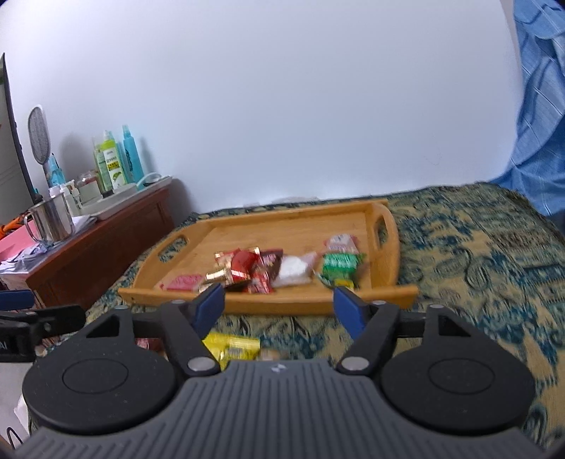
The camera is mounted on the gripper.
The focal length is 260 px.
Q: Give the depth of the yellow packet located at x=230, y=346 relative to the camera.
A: ~207 mm.
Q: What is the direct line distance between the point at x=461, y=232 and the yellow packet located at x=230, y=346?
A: ~336 mm.
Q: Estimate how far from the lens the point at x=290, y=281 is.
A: ~280 mm.
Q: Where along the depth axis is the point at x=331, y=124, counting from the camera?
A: ~585 mm.
